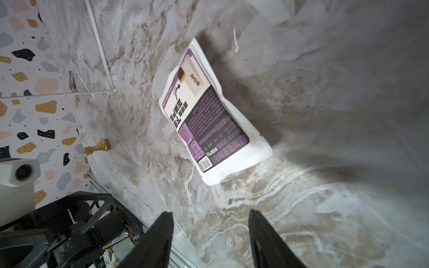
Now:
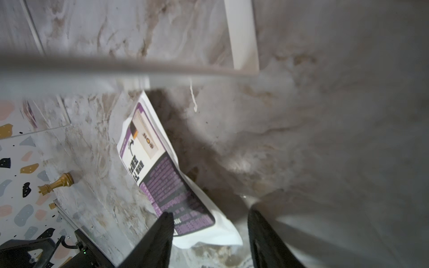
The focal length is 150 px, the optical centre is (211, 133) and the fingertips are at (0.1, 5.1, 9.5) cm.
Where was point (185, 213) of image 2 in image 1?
[223, 139]
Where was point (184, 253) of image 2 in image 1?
[213, 191]
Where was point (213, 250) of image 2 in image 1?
[242, 180]
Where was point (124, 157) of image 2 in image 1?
[167, 105]
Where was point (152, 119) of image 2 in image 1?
[200, 60]
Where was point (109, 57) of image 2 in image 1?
[160, 18]
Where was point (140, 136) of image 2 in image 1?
[188, 78]
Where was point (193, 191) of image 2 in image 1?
[233, 115]
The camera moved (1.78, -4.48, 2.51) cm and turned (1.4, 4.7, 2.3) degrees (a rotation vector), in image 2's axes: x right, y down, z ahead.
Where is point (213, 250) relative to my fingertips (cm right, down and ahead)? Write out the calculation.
Same point in image 1: (242, 180)
Lens distortion: small
Corrected for the turn = (242, 180) rotated by (-1.4, -4.7, -2.3) degrees = (231, 182)
Shift in y = 182 - 250 = -68 px
Pixels from centre = 182 - 133 = 49 px
Depth = (focal length * move down - pixels from centre * move ahead) / shift = (150 * (-4.48) - 49 * 2.51) / (-68) = (-672 - 122.99) / (-68) = -794.99 / (-68) = 11.7 cm
Right of the camera ≈ 0.2 cm
Down from the camera ≈ 8.5 cm
Offset = (right, down, depth) - fingertips = (0.2, 8.5, 11.7) - (0.1, 5.1, 9.5) = (0.1, 3.4, 2.2) cm
Would closing now pinch that exact spot? no
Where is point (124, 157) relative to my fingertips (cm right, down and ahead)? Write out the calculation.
Same point in image 1: (167, 105)
Lens distortion: small, but non-square pixels can throw off triangulation
Depth ≈ 14.7 cm
Right of the camera ≈ -8.5 cm
Down from the camera ≈ 2.2 cm
Offset = (right, down, depth) - fingertips = (-8.5, 2.2, 14.7) - (0.1, 5.1, 9.5) = (-8.6, -2.9, 5.2) cm
Would closing now pinch that exact spot? no
